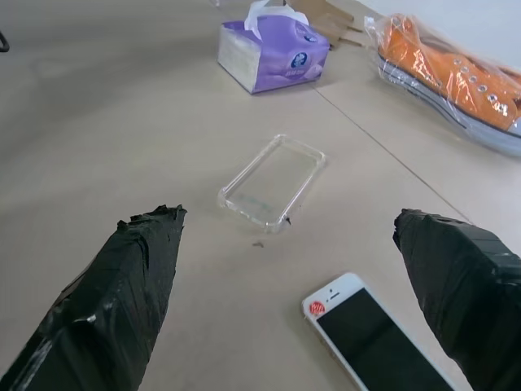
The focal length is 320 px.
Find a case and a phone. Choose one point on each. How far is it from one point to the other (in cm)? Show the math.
Case: at (273, 180), depth ≈ 31.1 cm
Phone: at (375, 333), depth ≈ 22.0 cm
Difference across the image ≈ 12.7 cm
Depth difference = 31.1 - 22.0 = 9.1 cm
Distance = sqrt(difference across the image^2 + depth difference^2) = sqrt(12.7^2 + 9.1^2) = 15.6 cm
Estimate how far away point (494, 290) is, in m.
0.060
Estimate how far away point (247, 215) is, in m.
0.278
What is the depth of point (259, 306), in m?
0.226
